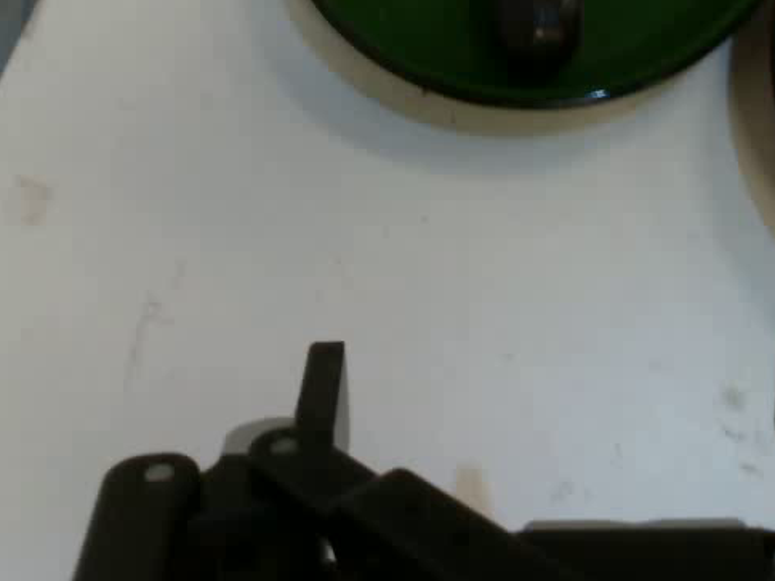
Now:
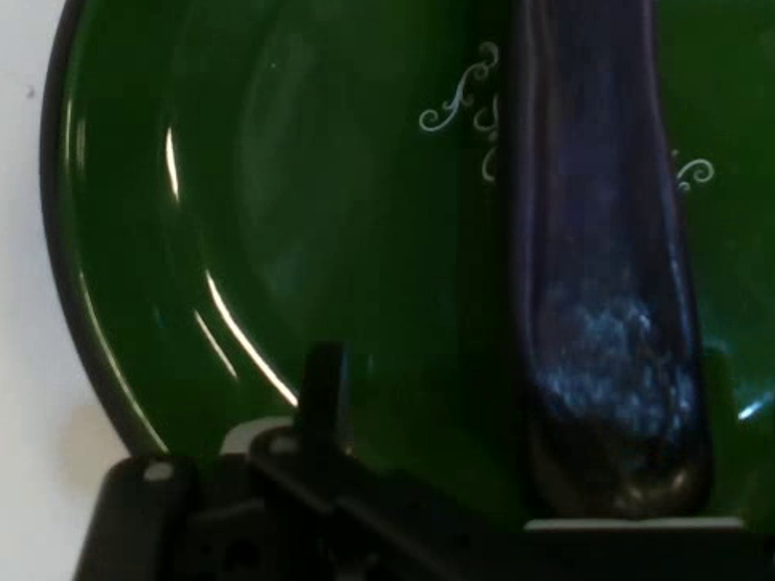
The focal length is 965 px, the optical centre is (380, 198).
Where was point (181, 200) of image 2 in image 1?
out of view
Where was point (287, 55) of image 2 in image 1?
out of view
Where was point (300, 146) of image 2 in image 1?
out of view
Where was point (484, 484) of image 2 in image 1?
[472, 50]
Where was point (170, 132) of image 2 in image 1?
out of view
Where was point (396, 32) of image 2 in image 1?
out of view
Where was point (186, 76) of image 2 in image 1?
out of view
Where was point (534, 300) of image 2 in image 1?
out of view
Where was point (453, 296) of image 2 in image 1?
out of view
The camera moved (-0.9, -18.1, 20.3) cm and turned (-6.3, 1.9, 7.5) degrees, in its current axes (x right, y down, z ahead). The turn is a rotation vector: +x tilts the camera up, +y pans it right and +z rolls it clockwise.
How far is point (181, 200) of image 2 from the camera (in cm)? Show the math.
In image 1: out of view, so can't triangulate
Depth by eye ≈ 23.1 cm
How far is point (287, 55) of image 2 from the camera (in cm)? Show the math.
In image 1: out of view, so can't triangulate
Depth by eye ≈ 24.1 cm
